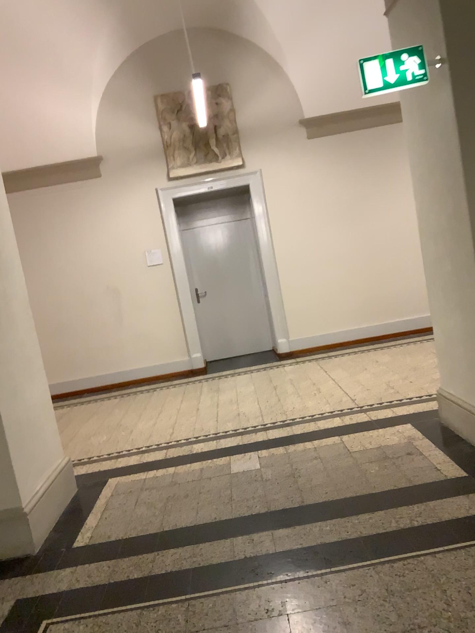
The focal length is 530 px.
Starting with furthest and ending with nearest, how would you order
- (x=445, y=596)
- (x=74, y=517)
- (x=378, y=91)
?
1. (x=74, y=517)
2. (x=378, y=91)
3. (x=445, y=596)

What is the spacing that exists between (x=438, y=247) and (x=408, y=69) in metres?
1.08

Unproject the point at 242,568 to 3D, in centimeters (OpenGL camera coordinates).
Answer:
(3, -117, -238)

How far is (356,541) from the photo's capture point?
2432mm

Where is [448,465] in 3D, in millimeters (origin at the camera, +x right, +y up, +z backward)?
(1213, -891, -3025)

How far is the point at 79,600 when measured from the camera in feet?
7.72

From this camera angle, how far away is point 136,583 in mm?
2412

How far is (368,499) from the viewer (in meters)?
2.80

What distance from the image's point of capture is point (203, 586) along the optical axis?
7.57 ft

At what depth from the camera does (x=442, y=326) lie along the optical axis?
346cm

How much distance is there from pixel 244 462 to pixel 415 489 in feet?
3.97

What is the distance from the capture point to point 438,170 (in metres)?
3.14

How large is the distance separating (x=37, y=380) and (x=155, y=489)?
103cm

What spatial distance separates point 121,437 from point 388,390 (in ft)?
7.82

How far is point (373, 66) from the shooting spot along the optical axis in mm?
2883

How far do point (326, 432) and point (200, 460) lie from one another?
0.95 meters

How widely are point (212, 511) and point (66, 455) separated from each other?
1868 millimetres

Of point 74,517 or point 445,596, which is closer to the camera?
point 445,596

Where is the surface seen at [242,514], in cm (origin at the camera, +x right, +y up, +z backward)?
(3, -112, -288)

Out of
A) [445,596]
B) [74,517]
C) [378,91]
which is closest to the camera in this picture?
[445,596]

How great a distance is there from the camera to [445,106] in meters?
2.89
